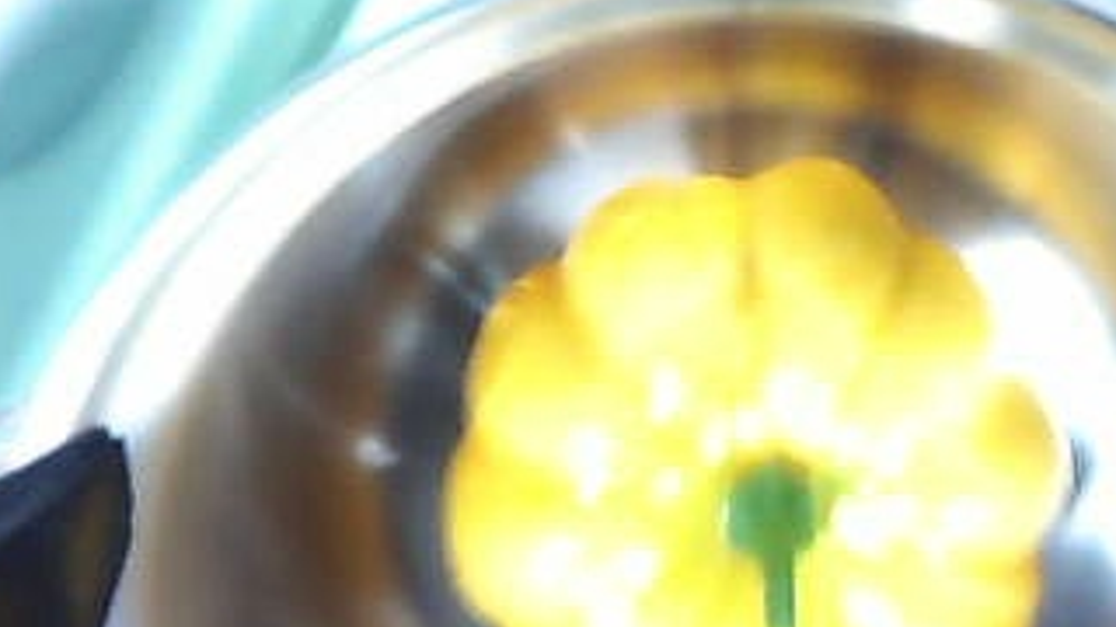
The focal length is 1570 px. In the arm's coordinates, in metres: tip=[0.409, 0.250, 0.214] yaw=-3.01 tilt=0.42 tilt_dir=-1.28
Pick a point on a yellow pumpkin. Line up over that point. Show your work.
Yellow pumpkin: pixel (758, 534)
Where the gripper would land: (750, 373)
Offset right in the picture ≈ 0.000 m
Offset up in the picture ≈ -0.019 m
Picture right, in the arm's axes = (cos(yaw), sin(yaw)) = (cos(-3.01), sin(-3.01)) = (-0.991, -0.131)
Picture up, in the arm's axes = (-sin(yaw), cos(yaw)) = (0.131, -0.991)
Move = offset right × picture right + offset up × picture up = 0.000 × (-0.991, -0.131) + (-0.019) × (0.131, -0.991) = (-0.002, 0.019) m
New position = tip + move = (0.409, 0.250) + (-0.002, 0.019) = (0.407, 0.269) m
Length of the move = √((-0.002)² + 0.019²) = 0.019 m
Already lined up (within 0.02 m)? 0.019 < 0.02, so yes
